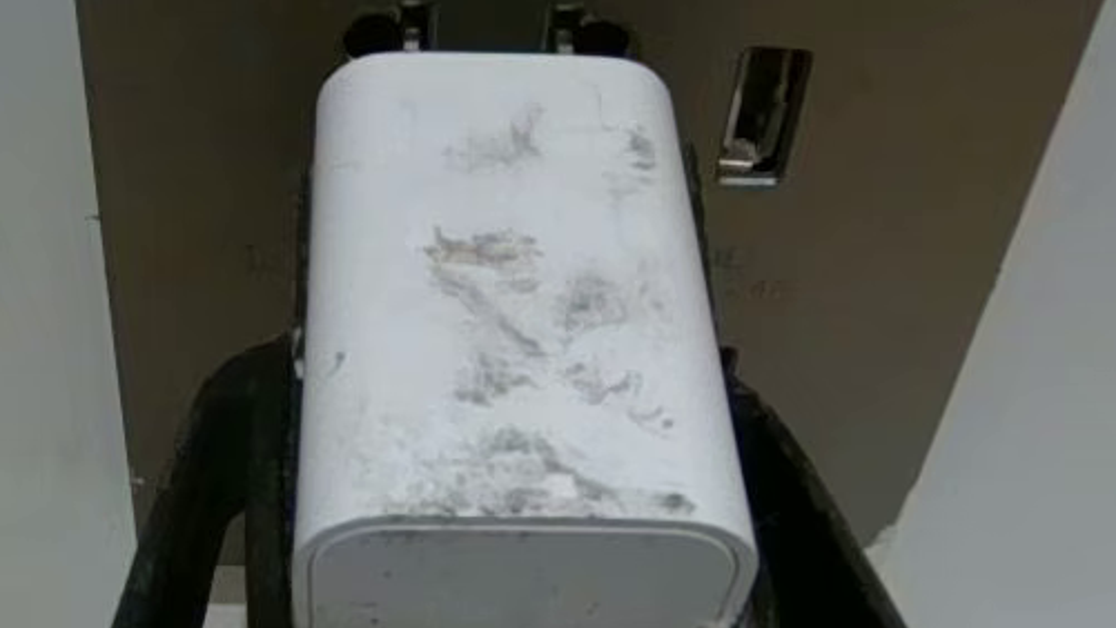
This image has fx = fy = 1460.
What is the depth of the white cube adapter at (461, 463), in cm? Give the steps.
True size ≈ 2.8 cm
Endpoints: (299, 460), (738, 469)
Apparent size = sqrt((738 - 299)^2 + (469 - 460)^2) = 439 px
Depth = focal length * true size / apparent size = 1460 * 2.8 / 439 = 9.3 cm
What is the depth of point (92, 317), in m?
0.16
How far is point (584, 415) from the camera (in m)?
0.10
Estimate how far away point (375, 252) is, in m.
0.10
